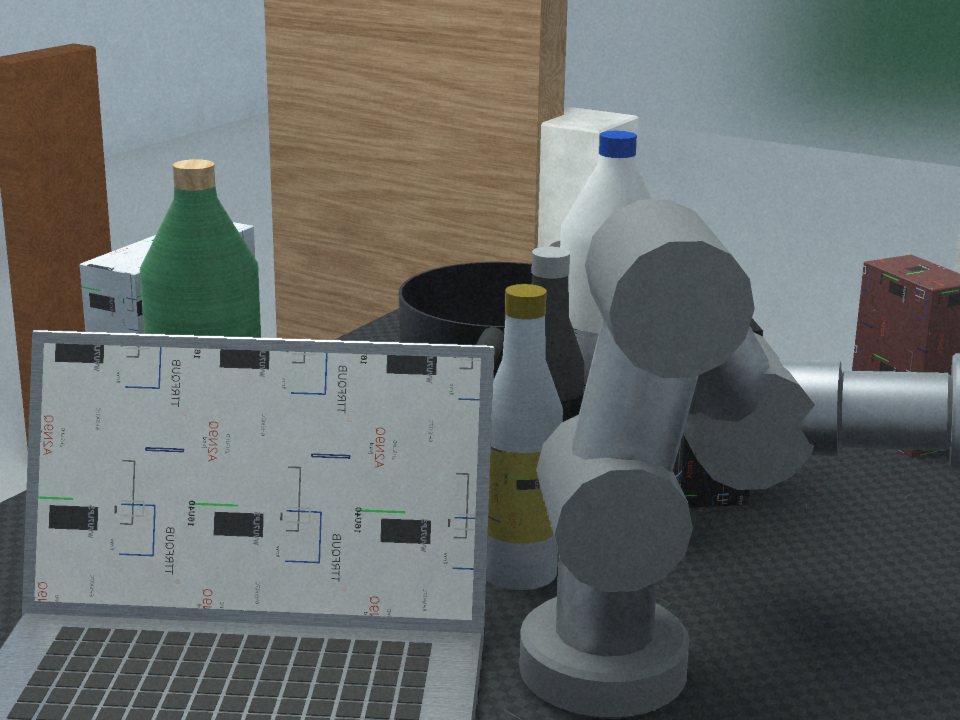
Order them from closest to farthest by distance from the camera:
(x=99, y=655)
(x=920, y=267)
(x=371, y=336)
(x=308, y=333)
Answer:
(x=99, y=655) → (x=920, y=267) → (x=371, y=336) → (x=308, y=333)

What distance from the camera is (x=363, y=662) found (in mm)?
1021

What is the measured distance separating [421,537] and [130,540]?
0.688ft

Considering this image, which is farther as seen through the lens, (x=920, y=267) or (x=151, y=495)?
(x=920, y=267)

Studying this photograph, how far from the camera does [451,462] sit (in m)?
1.062

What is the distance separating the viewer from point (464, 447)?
106.1 centimetres

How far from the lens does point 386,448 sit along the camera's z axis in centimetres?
106.4

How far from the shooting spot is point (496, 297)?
155.2 cm

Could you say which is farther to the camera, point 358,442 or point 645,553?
point 358,442

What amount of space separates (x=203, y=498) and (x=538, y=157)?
1553 millimetres

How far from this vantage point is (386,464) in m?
1.064

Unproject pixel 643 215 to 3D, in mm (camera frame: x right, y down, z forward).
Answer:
(102, -90, 936)

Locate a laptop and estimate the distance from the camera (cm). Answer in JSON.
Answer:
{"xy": [252, 530], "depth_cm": 106.9}

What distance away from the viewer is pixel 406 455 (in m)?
1.064

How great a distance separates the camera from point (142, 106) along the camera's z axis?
5595 mm

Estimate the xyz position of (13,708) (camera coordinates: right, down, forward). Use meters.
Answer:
(-0.301, 0.225, 0.965)

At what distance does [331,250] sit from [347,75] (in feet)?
1.105

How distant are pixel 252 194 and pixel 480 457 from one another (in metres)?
4.070
